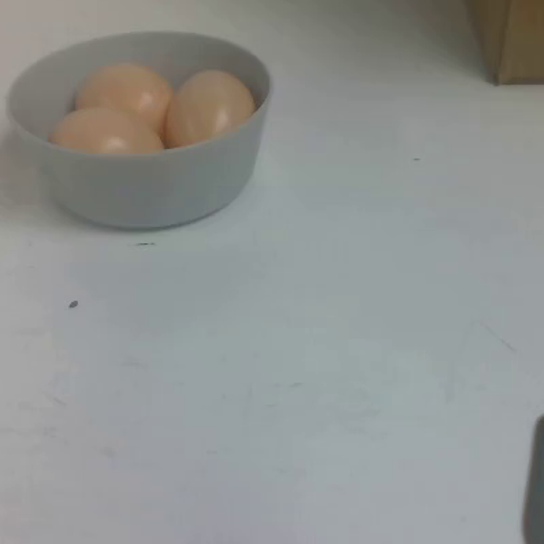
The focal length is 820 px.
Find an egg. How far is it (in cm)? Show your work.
Position in the image: (211, 104)
Edges: (168, 118), (249, 91)
Apparent size = √((249 - 168)² + (118 - 91)²) = 85 px
Actual size ≈ 4.0 cm
Distance = focal length · actual size / apparent size = 820 · 4.0 / 85 = 38.6 cm
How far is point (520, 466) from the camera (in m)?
0.273
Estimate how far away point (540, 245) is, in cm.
36.1
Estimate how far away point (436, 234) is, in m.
0.369
